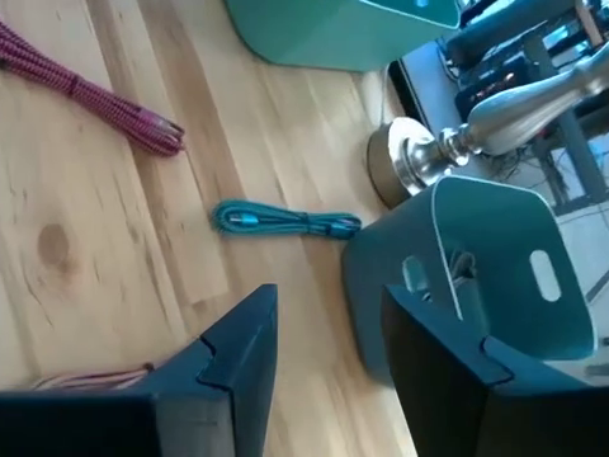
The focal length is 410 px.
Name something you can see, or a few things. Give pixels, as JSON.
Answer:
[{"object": "pink cable", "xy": [90, 378]}]

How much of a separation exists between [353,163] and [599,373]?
365.4 cm

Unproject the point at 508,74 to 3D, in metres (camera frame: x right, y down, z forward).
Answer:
(1.314, -0.996, 2.651)

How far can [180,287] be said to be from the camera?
293 mm

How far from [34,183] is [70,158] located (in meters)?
0.029

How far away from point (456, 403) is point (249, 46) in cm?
41.3

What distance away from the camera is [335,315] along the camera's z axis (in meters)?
0.385

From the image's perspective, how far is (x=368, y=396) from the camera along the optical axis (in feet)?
1.254

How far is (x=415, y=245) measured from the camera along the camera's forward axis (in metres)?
0.324

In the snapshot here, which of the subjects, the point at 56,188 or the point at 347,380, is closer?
the point at 56,188

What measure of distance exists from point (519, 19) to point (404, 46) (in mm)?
2659

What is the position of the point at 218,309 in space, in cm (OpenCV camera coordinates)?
(-6.5, 6.1, 30.8)

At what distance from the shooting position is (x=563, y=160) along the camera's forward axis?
2835 mm

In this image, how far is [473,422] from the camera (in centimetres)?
6.2

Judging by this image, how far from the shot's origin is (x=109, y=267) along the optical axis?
0.870 ft

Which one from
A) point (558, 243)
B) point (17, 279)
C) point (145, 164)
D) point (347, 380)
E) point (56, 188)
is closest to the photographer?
point (17, 279)

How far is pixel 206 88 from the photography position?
1.196ft

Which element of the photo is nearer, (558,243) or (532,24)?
(558,243)
